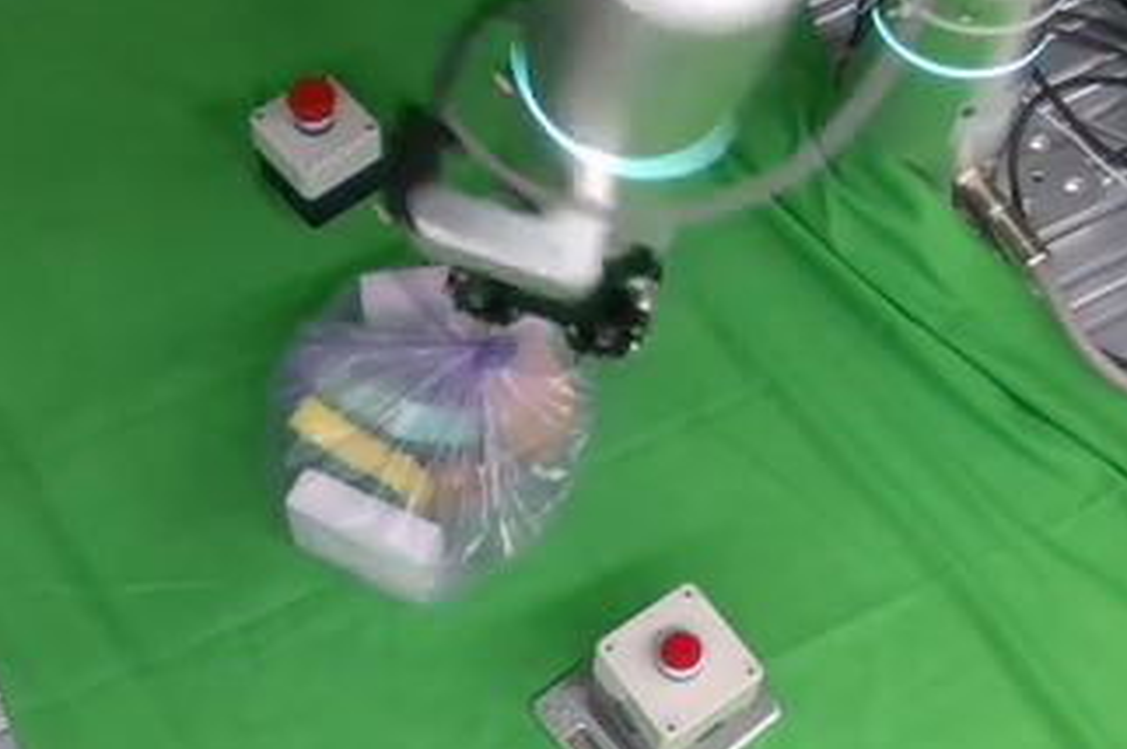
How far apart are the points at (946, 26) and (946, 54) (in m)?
0.03
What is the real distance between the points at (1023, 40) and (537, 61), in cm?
53.1
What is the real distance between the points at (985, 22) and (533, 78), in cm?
48.8
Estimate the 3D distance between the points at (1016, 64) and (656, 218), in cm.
47.0
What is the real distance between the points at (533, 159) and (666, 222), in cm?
7.3
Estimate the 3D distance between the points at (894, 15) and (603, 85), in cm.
52.6
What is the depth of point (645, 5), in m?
0.56
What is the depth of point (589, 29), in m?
0.59
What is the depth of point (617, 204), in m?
0.70
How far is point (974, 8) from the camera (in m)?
1.02
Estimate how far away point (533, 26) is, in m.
0.64
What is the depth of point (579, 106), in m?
0.64
